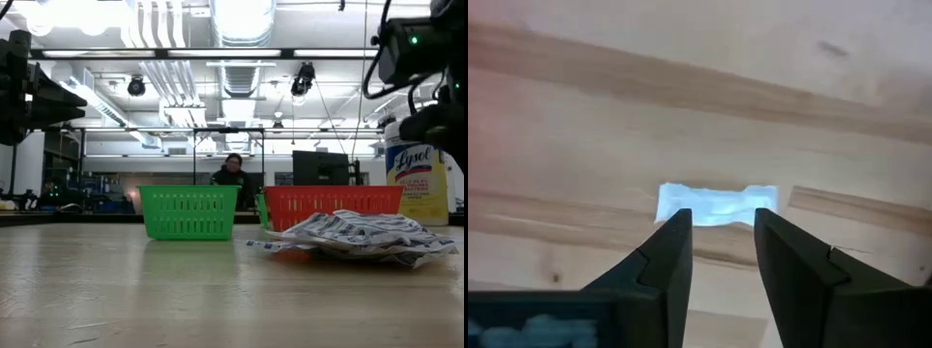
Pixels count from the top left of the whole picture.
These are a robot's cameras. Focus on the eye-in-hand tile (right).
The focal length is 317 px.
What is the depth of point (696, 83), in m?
0.14
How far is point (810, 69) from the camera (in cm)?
13.4
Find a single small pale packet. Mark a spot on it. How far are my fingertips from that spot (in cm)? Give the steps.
Where the fingertips would meet: at (733, 227), depth ≈ 10.9 cm
Single small pale packet: at (717, 201), depth ≈ 15.7 cm
Forward = object depth - fingertip depth = 15.7 - 10.9 = 4.8 cm
Right of the fingertips ≈ -0.3 cm
Down from the fingertips ≈ -0.4 cm
Distance = sqrt(forward^2 + right^2 + down^2) = sqrt(4.8^2 + (-0.3)^2 + (-0.4)^2) = 4.8 cm
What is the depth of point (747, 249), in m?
0.17
